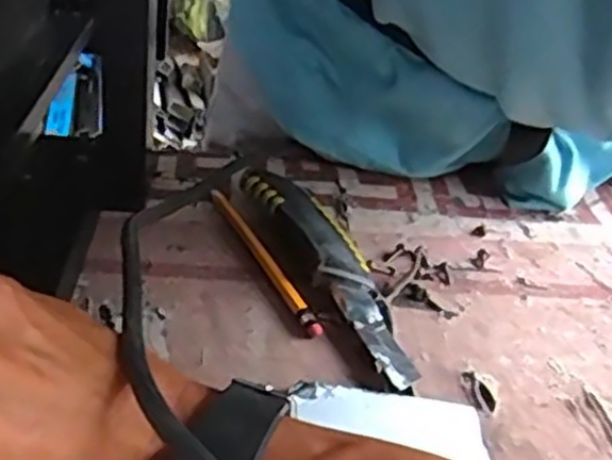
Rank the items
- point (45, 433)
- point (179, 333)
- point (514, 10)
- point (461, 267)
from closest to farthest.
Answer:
1. point (45, 433)
2. point (514, 10)
3. point (179, 333)
4. point (461, 267)

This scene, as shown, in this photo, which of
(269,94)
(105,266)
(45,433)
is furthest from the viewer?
(269,94)

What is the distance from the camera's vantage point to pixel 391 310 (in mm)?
407

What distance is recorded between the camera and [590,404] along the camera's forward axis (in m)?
0.357

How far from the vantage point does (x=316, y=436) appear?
0.246 meters

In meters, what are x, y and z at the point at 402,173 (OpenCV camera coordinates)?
(0.064, -0.037, 0.533)

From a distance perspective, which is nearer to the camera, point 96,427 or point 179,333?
point 96,427

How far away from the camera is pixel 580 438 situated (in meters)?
0.339

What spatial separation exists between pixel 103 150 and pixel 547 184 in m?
0.272

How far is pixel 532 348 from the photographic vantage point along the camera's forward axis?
0.391 m

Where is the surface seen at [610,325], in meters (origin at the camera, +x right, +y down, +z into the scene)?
(0.157, 0.049, 0.419)

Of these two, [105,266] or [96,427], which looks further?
[105,266]

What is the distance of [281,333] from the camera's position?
1.231 feet

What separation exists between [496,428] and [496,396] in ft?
0.069

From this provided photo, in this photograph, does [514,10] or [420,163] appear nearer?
[514,10]

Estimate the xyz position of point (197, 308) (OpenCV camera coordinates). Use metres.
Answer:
(-0.053, 0.038, 0.388)

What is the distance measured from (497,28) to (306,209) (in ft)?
0.518

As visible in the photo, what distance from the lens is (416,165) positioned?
1.723ft

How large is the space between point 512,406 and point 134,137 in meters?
0.255

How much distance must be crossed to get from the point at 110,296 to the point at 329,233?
0.121 m

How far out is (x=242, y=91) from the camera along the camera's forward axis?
0.523m

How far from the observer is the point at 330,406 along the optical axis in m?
0.332
